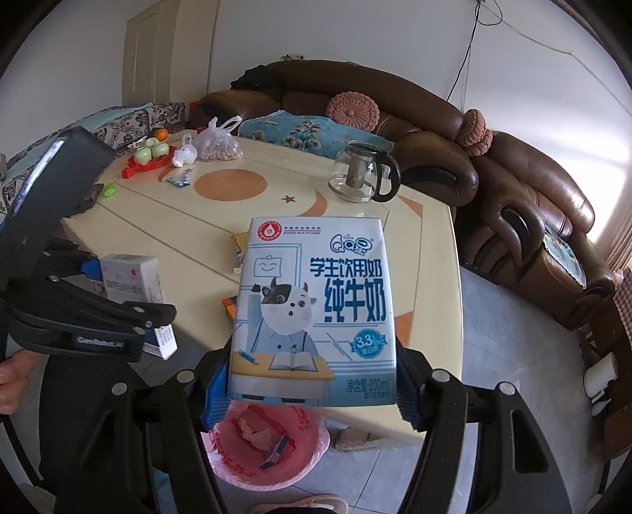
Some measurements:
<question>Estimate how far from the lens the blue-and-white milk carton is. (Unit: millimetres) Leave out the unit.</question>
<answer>92</answer>
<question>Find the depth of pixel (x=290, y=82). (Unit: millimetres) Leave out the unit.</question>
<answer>1518</answer>
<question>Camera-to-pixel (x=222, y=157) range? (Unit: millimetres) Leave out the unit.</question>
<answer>716</answer>
